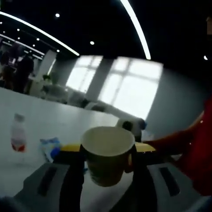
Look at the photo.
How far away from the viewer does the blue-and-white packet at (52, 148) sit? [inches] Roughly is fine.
13 inches
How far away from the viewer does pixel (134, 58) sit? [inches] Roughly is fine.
110 inches
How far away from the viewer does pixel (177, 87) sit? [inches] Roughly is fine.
77 inches
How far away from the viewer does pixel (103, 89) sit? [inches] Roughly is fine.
127 inches
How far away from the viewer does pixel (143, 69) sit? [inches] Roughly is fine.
101 inches
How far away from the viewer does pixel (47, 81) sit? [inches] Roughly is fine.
110 inches
